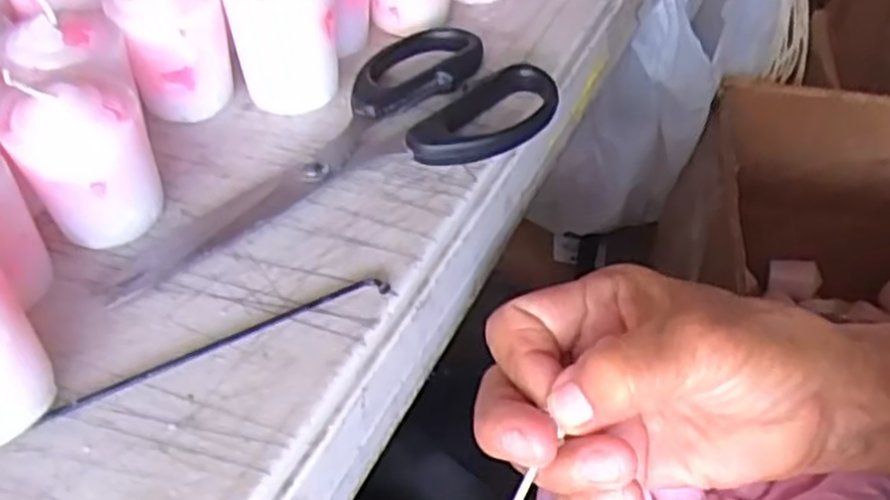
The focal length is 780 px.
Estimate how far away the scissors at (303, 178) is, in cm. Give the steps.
Opposite edges: (109, 288), (555, 114)
Real size parallel to the image plane ≈ 16.5 cm
Size in the image = sqrt((555 - 109)^2 + (288 - 114)^2) = 479 px
Depth = focal length * real size / size in the image = 780 * 16.5 / 479 = 26.9 cm
